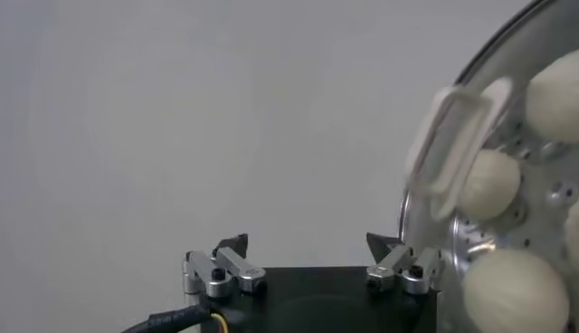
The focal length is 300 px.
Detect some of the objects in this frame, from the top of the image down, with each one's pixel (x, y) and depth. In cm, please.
metal steamer basket: [545, 31]; 27.2 cm
white steamed bun: [552, 108]; 24.6 cm
white steamed bun: [492, 182]; 29.7 cm
white steamed bun: [505, 290]; 22.6 cm

